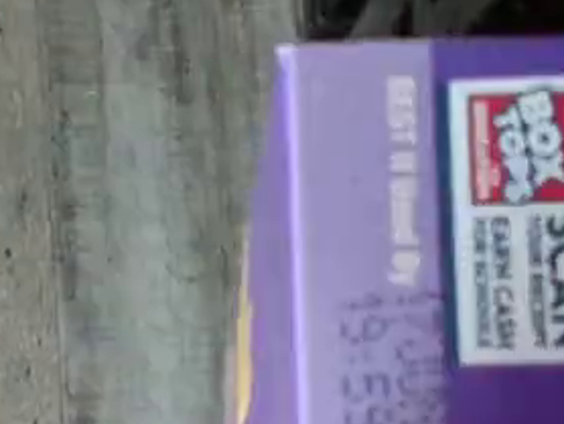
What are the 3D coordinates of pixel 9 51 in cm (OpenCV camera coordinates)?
(-8.9, -5.2, 40.2)

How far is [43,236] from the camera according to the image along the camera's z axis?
395mm

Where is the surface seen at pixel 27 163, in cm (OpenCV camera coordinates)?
(-8.3, -1.6, 39.8)

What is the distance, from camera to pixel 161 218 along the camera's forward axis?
0.40 metres

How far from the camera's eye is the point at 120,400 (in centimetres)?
39.0

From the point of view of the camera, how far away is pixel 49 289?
0.39 metres

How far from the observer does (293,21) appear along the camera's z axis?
1.372 feet

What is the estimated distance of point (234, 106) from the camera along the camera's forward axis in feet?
1.35

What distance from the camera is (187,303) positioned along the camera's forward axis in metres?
0.40

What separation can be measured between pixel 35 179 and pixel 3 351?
57 mm

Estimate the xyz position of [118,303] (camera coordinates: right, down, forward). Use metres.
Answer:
(-0.053, 0.029, 0.395)

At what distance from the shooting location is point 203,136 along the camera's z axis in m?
0.41

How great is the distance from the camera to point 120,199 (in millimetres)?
400
